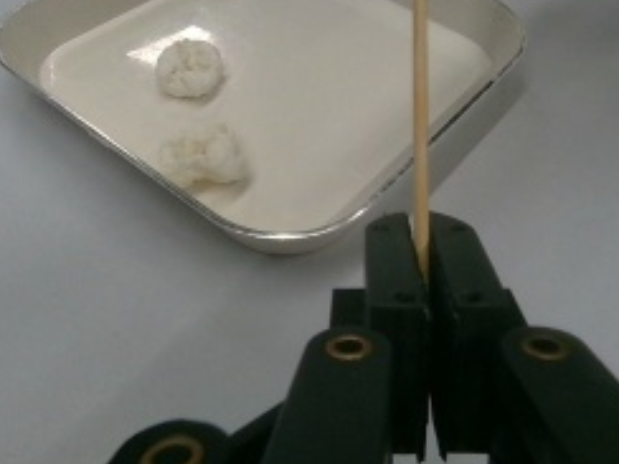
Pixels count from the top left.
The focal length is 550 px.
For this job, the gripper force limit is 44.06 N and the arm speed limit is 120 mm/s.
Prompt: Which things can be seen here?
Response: A pale tray with a metallic rim, two lumpy white pieces, a thin wooden stick and a black gripper on a light surface.

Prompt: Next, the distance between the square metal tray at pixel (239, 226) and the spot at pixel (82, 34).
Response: 5.0 inches.

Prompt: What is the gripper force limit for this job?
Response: 44.06 N

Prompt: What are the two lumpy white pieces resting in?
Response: A shallow tray

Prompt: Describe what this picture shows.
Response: A black gripper holds a thin wooden stick upright in front of a pale, metal-rimmed tray containing two soft-looking white lumps.

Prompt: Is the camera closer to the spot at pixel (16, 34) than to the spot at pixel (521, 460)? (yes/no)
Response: No.

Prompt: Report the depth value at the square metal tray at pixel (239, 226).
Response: 5.8 inches.

